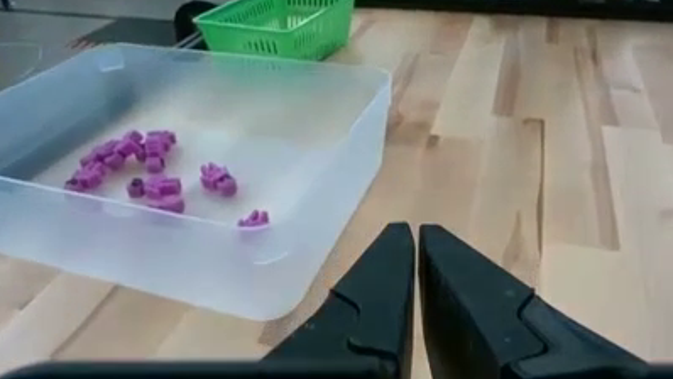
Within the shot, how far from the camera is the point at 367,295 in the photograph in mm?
75

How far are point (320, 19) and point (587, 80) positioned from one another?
0.855 feet

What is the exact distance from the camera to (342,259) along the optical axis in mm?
316

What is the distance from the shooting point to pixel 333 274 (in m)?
0.306

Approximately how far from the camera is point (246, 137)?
43.8 centimetres

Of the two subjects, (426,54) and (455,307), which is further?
(426,54)

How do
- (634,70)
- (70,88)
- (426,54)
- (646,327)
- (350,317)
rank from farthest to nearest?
(426,54)
(634,70)
(70,88)
(646,327)
(350,317)

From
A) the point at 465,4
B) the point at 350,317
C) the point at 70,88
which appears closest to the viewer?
the point at 350,317

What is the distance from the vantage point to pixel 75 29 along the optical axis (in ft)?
11.267

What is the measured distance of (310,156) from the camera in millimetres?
408

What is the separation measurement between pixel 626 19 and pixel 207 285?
587 millimetres

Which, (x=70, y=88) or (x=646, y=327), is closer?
(x=646, y=327)

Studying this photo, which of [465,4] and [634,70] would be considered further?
[465,4]

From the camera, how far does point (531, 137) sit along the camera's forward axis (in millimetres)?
413

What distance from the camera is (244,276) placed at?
261mm

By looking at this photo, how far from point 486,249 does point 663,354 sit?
10.1cm

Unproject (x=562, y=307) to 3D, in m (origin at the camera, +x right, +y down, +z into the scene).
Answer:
(0.114, 0.059, 0.275)

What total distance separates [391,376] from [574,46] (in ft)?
1.966

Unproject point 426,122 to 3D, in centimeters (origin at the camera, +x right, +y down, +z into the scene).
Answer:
(7.5, -5.5, 44.5)

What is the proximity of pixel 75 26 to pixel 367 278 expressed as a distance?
3.943m

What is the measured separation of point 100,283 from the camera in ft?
1.027

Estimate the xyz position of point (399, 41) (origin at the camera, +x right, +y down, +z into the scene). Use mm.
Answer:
(72, -167, 605)

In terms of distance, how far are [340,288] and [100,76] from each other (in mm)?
433
